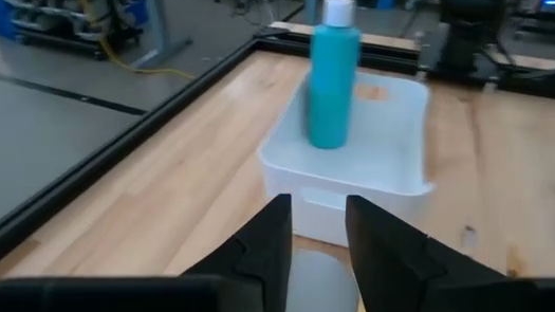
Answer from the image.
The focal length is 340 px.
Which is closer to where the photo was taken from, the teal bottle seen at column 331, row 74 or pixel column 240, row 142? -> the teal bottle seen at column 331, row 74
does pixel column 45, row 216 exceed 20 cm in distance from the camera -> yes
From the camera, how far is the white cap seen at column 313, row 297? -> around 9 cm
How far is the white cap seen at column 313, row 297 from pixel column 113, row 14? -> around 313 cm
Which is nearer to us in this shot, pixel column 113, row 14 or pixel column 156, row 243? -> pixel column 156, row 243
